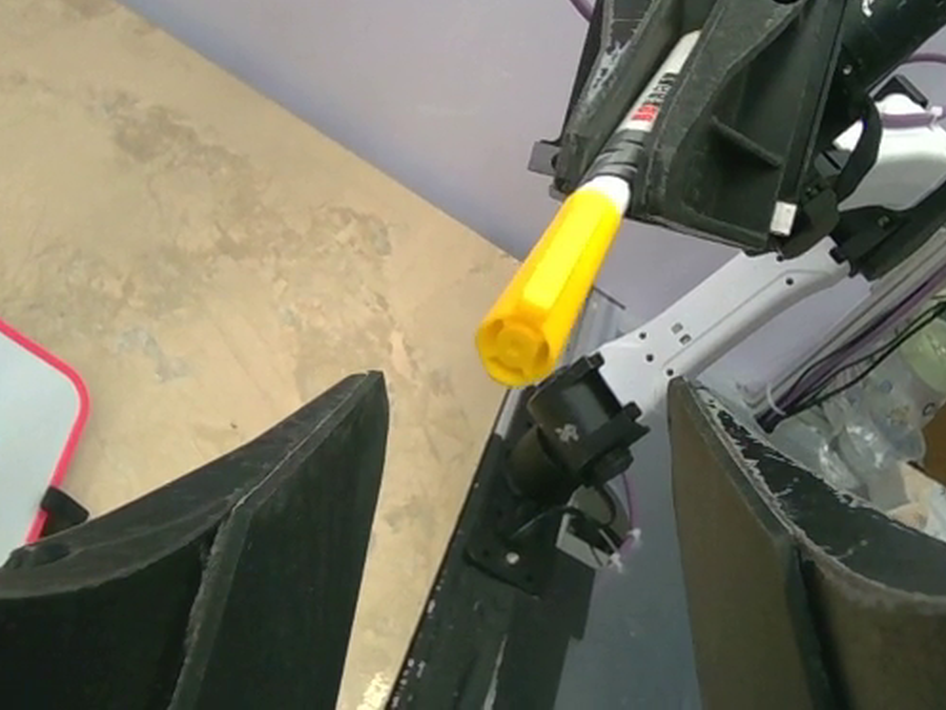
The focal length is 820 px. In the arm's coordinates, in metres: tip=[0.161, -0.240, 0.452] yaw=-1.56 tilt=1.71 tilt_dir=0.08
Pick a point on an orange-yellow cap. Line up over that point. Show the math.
Orange-yellow cap: at (552, 287)
Going straight down, the gripper lands: below the picture
Gap right in the picture ≈ -0.012 m
Gap up in the picture ≈ -0.012 m (measured in the arm's xy plane; from this camera angle, the point appears above the landing spot)
Picture right, in the arm's axes = (cos(yaw), sin(yaw)) = (cos(-1.56), sin(-1.56)) = (0.011, -1.000)
Picture up, in the arm's axes = (-sin(yaw), cos(yaw)) = (1.000, 0.011)
Move = gap right × picture right + gap up × picture up = -0.012 × (0.011, -1.000) + (-0.012) × (1.000, 0.011) = (-0.012, 0.012) m
New position = tip + move = (0.161, -0.240) + (-0.012, 0.012) = (0.149, -0.228) m
Distance to move = √((-0.012)² + 0.012²) = 0.017 m
Lined up before the move (within 0.02 m)? 0.017 < 0.02, so yes
